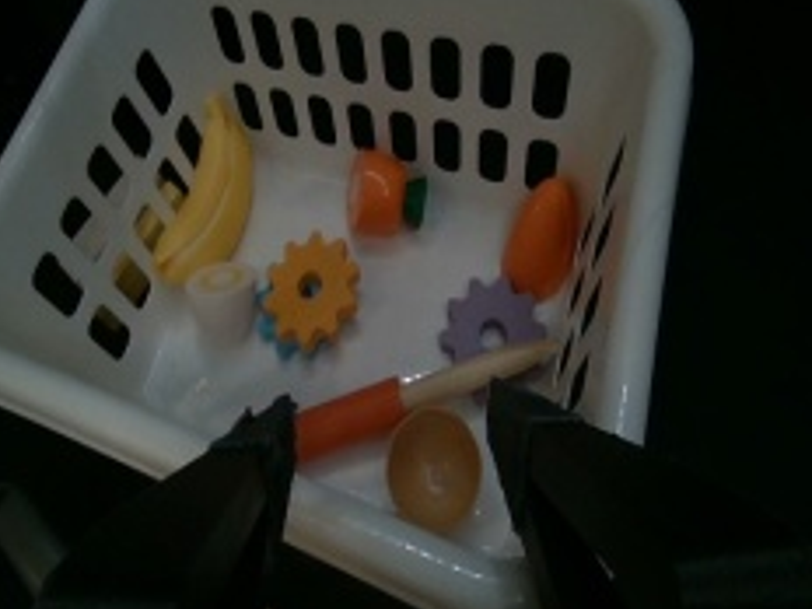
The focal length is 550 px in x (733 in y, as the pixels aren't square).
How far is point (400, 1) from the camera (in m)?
0.243
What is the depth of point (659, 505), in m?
0.082
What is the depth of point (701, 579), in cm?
7.1
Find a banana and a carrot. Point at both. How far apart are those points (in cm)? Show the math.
Banana: pixel (208, 194), depth ≈ 31.3 cm
Carrot: pixel (376, 197), depth ≈ 29.5 cm
Offset across the image ≈ 9.5 cm
Depth offset = 31.3 − 29.5 = 1.8 cm
Straight-line distance = √(offset across the image² + depth offset²) = √(9.5² + 1.8²) = 9.7 cm
